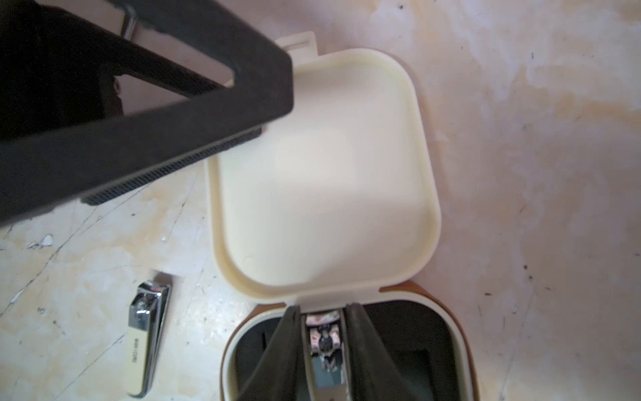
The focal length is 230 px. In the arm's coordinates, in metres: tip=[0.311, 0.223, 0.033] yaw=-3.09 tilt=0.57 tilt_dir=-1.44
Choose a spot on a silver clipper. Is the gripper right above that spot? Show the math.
Silver clipper: pixel (140, 338)
Going straight down, the gripper lands at: (322, 320)
Error right in the image ~ -0.092 m
Error up in the image ~ -0.014 m
Image right, in the arm's axes = (cos(yaw), sin(yaw)) = (cos(-3.09), sin(-3.09)) = (-0.999, -0.052)
Image up, in the arm's axes = (-sin(yaw), cos(yaw)) = (0.052, -0.999)
Move = error right * image right + error up * image up = -0.092 * (-0.999, -0.052) + (-0.014) * (0.052, -0.999) = (0.091, 0.019) m
New position = tip + move = (0.311, 0.223) + (0.091, 0.019) = (0.402, 0.242) m
Distance to move = sqrt(0.091**2 + 0.019**2) = 0.093 m
Lined up (within 0.02 m)? 0.093 >= 0.02, so no
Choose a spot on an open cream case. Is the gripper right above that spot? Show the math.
Open cream case: pixel (322, 173)
Going straight down, the gripper lands at: (322, 320)
Error right in the image ~ -0.002 m
Error up in the image ~ 0.064 m
Image right, in the arm's axes = (cos(yaw), sin(yaw)) = (cos(-3.09), sin(-3.09)) = (-0.999, -0.052)
Image up, in the arm's axes = (-sin(yaw), cos(yaw)) = (0.052, -0.999)
Move = error right * image right + error up * image up = -0.002 * (-0.999, -0.052) + 0.064 * (0.052, -0.999) = (0.005, -0.064) m
New position = tip + move = (0.311, 0.223) + (0.005, -0.064) = (0.316, 0.159) m
Distance to move = sqrt(0.005**2 + (-0.064)**2) = 0.064 m
Lined up (within 0.02 m)? 0.064 >= 0.02, so no
